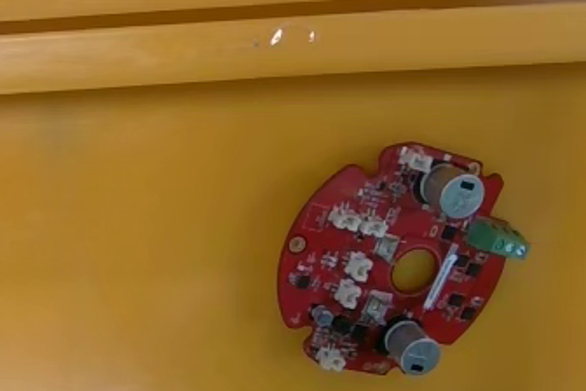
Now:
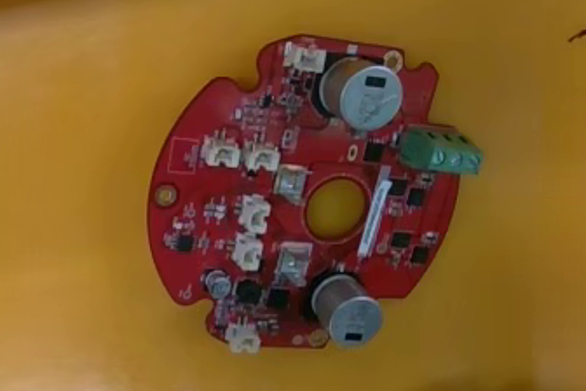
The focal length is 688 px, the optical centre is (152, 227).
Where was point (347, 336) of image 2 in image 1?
[413, 366]
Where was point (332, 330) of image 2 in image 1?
[402, 361]
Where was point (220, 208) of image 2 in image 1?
[333, 259]
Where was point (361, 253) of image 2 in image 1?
[426, 306]
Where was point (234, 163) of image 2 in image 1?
[354, 228]
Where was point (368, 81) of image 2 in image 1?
[462, 184]
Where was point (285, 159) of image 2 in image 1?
[388, 230]
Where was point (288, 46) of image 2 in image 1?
[404, 149]
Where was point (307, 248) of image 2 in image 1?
[389, 297]
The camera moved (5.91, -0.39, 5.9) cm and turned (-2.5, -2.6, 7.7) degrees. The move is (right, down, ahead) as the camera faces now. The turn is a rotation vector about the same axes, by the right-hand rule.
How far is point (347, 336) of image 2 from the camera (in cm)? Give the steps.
Same point in image 1: (413, 366)
Lens distortion: small
Without the rotation = (413, 366) rotated by (2.5, 2.6, -7.7) degrees = (462, 299)
Parallax in x = 462 - 347 = 115 px
Pixels from centre = 462 - 152 = 310 px
Depth = (focal length * move right - pixels from centre * move ahead) / parallax = (688 * 5.91 - 310 * 5.9) / 115 = (4066.08 - 1829) / 115 = 2237.08 / 115 = 19.5 cm
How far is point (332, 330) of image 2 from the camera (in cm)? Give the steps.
Same point in image 1: (402, 361)
Lens distortion: small
Without the rotation = (402, 361) rotated by (2.5, 2.6, -7.7) degrees = (450, 295)
Parallax in x = 450 - 332 = 118 px
Pixels from centre = 450 - 152 = 298 px
Depth = (focal length * move right - pixels from centre * move ahead) / parallax = (688 * 5.91 - 298 * 5.9) / 118 = (4066.08 - 1758.2) / 118 = 2307.88 / 118 = 19.6 cm
